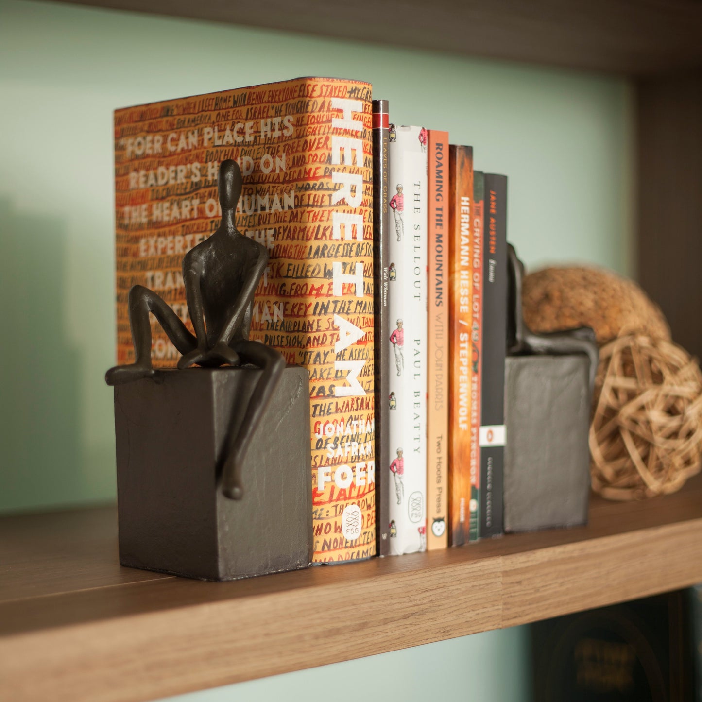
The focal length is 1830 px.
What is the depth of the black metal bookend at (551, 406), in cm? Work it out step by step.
Edge pixels: (513, 248), (506, 531)
True size ≈ 15.3 cm
Size in pixels = √((513 - 506)² + (531 - 248)²) = 283 px
Distance = focal length × true size / size in pixels = 1830 × 15.3 / 283 = 98.9 cm
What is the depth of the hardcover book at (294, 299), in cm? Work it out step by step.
Edge pixels: (318, 77), (315, 564)
True size ≈ 24.0 cm
Size in pixels = √((318 - 315)² + (564 - 77)²) = 487 px
Distance = focal length × true size / size in pixels = 1830 × 24.0 / 487 = 90.2 cm
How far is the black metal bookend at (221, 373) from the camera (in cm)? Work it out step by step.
Edge pixels: (224, 160), (255, 576)
True size ≈ 19.9 cm
Size in pixels = √((255 - 224)² + (576 - 160)²) = 417 px
Distance = focal length × true size / size in pixels = 1830 × 19.9 / 417 = 87.3 cm
